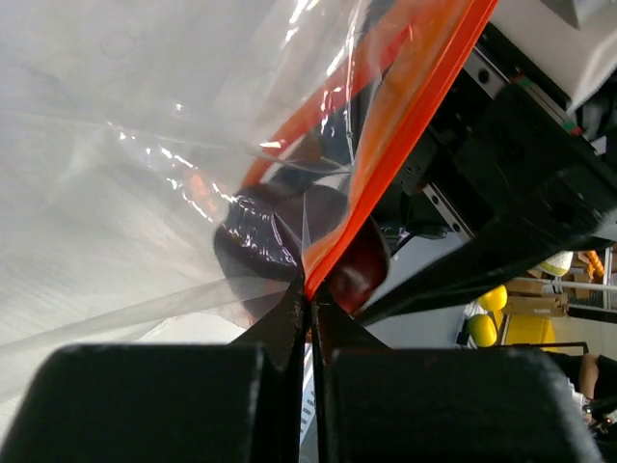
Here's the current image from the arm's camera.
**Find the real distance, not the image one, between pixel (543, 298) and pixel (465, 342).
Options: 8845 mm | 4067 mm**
4067 mm

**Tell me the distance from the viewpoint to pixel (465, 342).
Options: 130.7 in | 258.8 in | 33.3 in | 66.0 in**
33.3 in

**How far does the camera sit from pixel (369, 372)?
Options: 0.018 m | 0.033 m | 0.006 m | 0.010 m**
0.033 m

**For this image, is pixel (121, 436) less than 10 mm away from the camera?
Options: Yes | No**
No

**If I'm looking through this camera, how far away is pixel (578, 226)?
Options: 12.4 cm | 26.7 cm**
12.4 cm

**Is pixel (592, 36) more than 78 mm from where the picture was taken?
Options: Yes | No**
Yes

